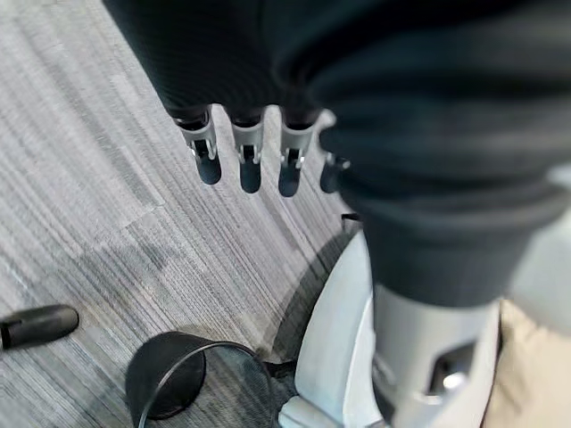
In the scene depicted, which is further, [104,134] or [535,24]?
[104,134]

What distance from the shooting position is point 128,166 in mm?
570

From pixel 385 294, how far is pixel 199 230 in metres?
0.625

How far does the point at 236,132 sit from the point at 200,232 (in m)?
0.530

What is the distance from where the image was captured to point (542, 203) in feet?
0.164

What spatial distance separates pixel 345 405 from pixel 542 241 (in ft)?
2.105

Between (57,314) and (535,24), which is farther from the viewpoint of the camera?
(57,314)

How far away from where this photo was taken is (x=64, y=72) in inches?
20.64

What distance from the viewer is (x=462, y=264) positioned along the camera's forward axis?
5.4 cm

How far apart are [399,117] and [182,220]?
0.631 metres

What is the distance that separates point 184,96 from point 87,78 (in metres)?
0.639

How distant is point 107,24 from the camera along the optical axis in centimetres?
57.1

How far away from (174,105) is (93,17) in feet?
2.294

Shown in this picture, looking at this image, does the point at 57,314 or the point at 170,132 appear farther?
the point at 170,132

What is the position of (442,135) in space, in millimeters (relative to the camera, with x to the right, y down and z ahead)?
(24, -15, 46)

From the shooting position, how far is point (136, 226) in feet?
1.868

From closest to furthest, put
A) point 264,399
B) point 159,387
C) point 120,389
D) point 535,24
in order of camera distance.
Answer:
point 535,24 < point 159,387 < point 120,389 < point 264,399

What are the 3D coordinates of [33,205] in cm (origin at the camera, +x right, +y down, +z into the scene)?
(-44.6, -4.3, 48.1)

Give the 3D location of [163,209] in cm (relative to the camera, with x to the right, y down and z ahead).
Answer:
(-27.6, -4.6, 60.1)

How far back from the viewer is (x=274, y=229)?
0.771 metres

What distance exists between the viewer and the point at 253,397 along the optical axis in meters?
0.690

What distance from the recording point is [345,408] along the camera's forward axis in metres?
0.523

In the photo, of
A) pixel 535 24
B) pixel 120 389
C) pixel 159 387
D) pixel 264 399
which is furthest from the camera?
pixel 264 399
